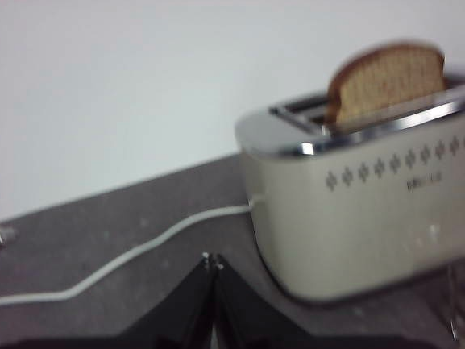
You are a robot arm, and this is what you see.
Does a 1 inch opening suffice to grasp the bread across its width? Format: JSON
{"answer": false}
Tell me the distance from the viewpoint to the toaster. I need it in inches. Format: JSON
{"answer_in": 12.0}
Give me a length estimate for the bread. I need it in inches. Format: JSON
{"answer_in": 4.0}
